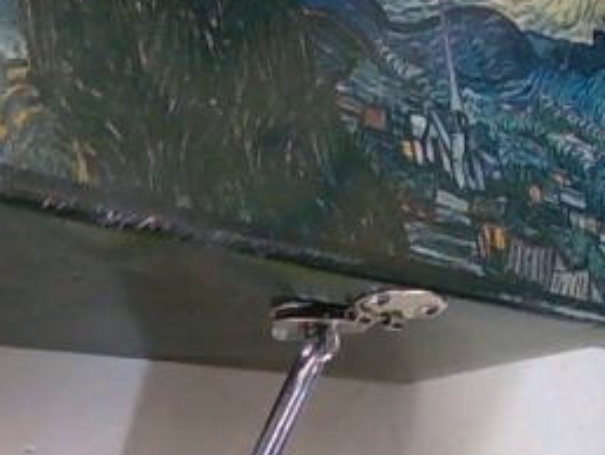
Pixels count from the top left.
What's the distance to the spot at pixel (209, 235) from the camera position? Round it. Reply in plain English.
The range from the camera to the spot at pixel (209, 235) is 14 cm.
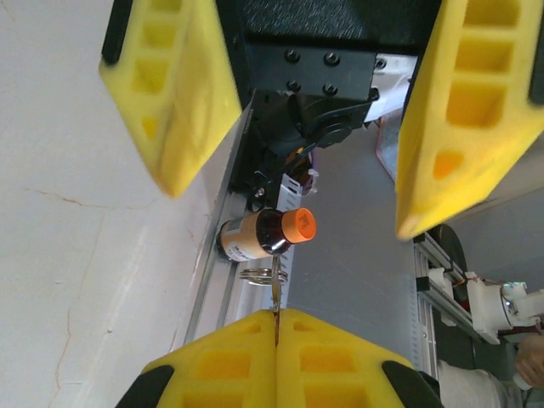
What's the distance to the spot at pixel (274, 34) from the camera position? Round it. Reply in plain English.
The range from the camera to the spot at pixel (274, 34) is 13 cm.
